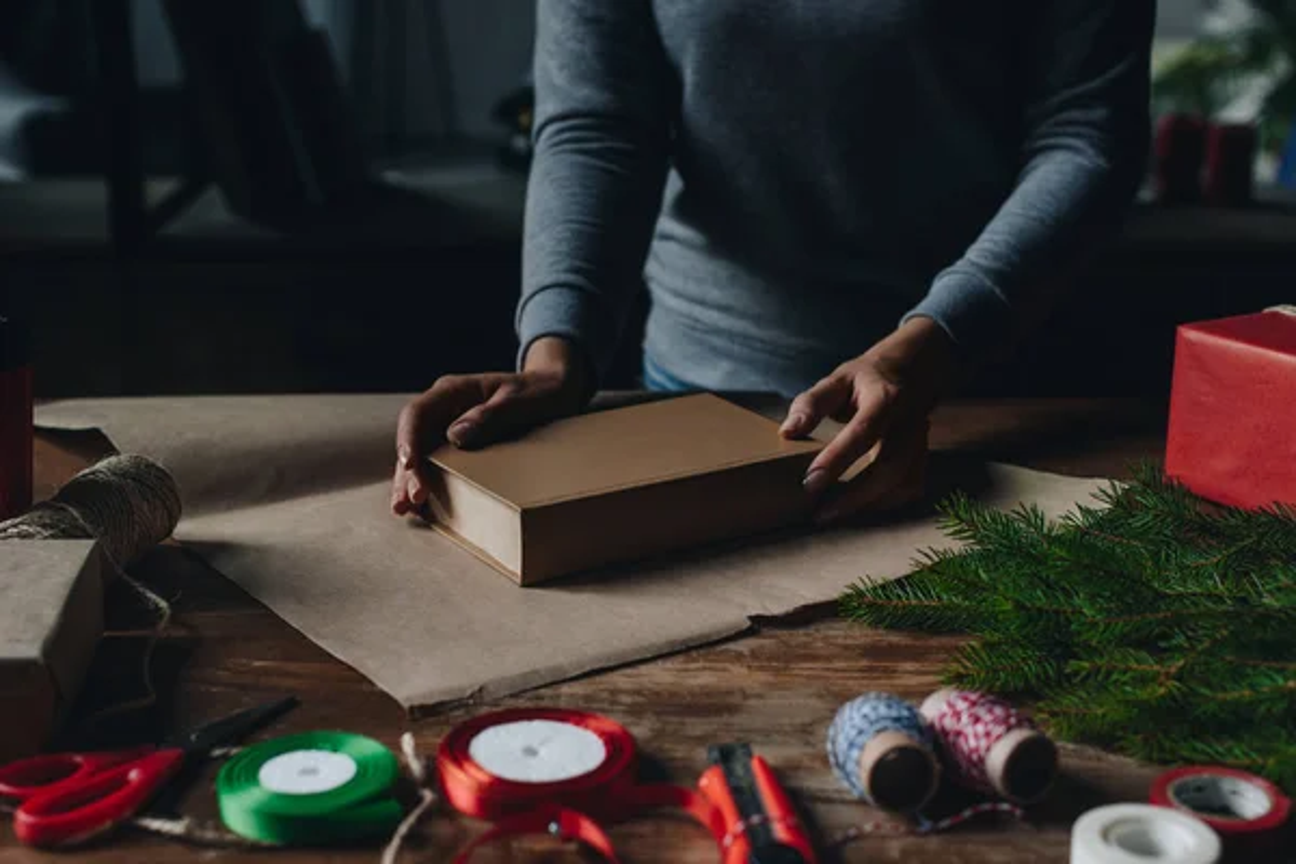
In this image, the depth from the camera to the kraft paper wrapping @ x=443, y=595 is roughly 5.0 feet.
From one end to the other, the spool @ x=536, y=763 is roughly 0.3 feet.
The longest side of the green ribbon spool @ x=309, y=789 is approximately 0.3 feet.
